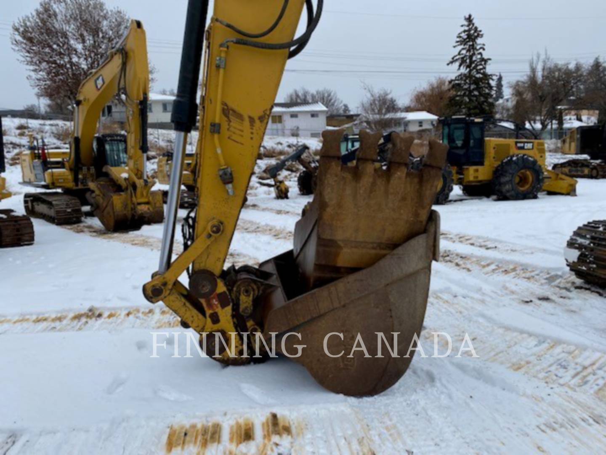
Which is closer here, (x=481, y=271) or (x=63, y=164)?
(x=481, y=271)

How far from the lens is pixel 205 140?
267 centimetres

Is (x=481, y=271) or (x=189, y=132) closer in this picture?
(x=189, y=132)

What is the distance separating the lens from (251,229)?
9406mm

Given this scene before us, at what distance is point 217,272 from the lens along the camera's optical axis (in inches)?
110

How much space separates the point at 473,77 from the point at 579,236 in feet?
108

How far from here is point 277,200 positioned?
15000mm

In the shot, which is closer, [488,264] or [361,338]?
[361,338]

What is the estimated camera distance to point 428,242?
2.62 meters

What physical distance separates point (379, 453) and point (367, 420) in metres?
0.25

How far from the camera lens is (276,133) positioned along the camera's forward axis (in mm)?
45406

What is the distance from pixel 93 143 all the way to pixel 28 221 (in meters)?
3.29

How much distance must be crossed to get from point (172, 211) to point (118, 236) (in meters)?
6.82

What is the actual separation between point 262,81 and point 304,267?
1191 mm

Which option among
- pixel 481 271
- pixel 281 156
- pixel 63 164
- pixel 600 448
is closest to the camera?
pixel 600 448

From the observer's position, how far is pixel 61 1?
2225 cm

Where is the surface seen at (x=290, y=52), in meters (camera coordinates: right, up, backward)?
(-0.08, 1.08, -2.84)

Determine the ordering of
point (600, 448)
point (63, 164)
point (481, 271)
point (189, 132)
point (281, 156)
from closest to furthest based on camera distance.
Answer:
point (600, 448), point (189, 132), point (481, 271), point (63, 164), point (281, 156)

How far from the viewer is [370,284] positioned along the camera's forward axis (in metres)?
2.55

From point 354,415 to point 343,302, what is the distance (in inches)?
23.5

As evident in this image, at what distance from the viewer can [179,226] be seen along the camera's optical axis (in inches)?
395

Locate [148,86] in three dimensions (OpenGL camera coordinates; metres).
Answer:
(-3.11, 2.83, -9.25)

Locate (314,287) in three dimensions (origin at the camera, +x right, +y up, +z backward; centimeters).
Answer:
(7, -36, -274)
